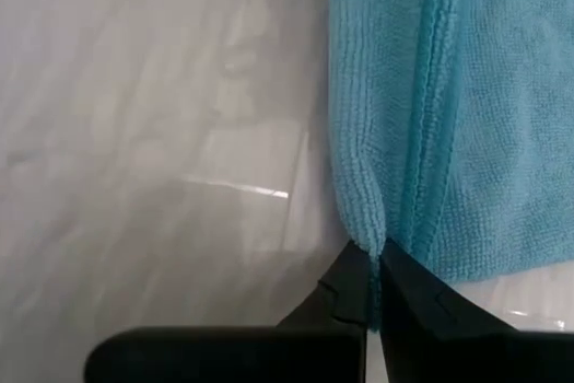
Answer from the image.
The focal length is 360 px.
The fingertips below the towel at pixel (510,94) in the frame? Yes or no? Yes.
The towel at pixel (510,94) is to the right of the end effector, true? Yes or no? Yes.
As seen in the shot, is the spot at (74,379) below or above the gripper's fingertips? Below.
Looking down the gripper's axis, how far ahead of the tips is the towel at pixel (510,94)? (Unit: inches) 1.9
